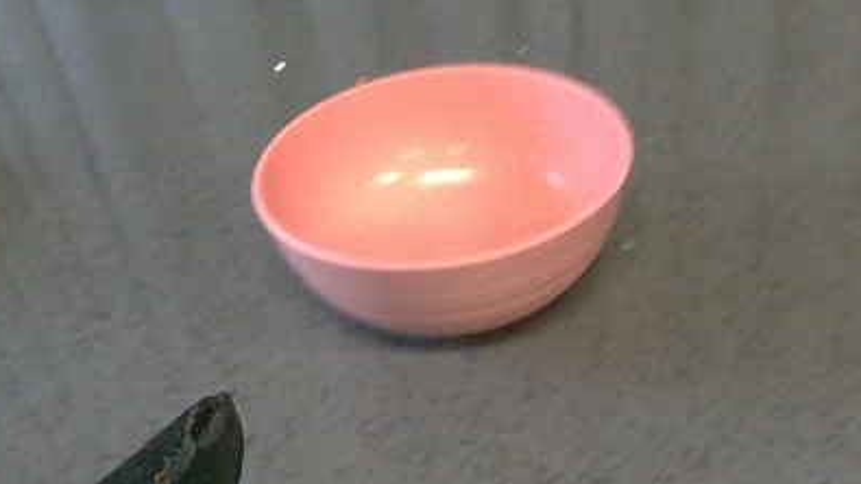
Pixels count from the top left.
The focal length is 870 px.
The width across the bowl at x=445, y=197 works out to 0.125 meters.
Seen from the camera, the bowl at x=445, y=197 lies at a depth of 0.380 meters.
